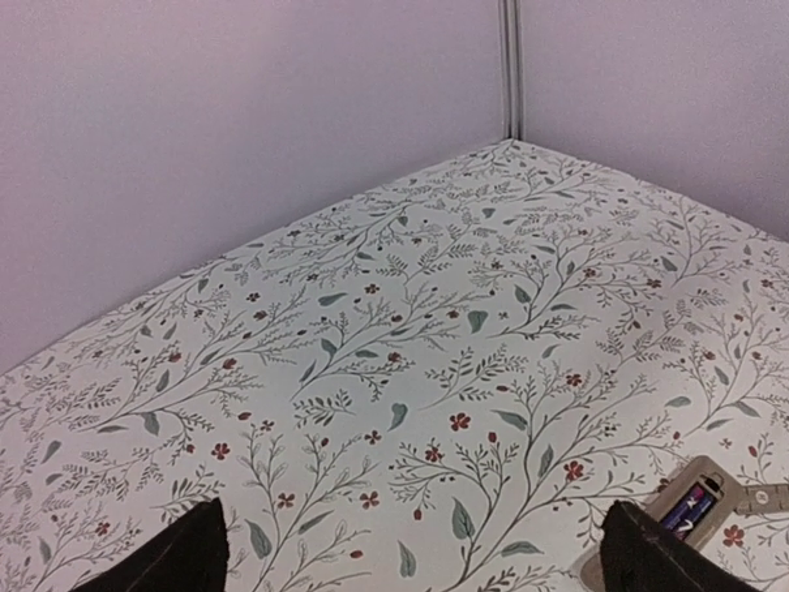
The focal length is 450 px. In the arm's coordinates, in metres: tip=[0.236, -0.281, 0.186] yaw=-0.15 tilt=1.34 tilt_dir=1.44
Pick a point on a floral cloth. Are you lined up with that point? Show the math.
Floral cloth: at (415, 385)
Going straight down, the gripper lands: below the image
Offset right in the image ≈ -0.014 m
Offset up in the image ≈ 0.208 m
Image right, in the arm's axes = (cos(yaw), sin(yaw)) = (cos(-0.15), sin(-0.15)) = (0.989, -0.149)
Image up, in the arm's axes = (-sin(yaw), cos(yaw)) = (0.149, 0.989)
Move = offset right · image right + offset up · image up = -0.014 · (0.989, -0.149) + 0.208 · (0.149, 0.989) = (0.017, 0.208) m
Goal = tip + move = (0.236, -0.281) + (0.017, 0.208) = (0.253, -0.073) m
Length of the move = √(0.017² + 0.208²) = 0.209 m
Lined up (within 0.02 m)? 0.209 ≥ 0.02, so no
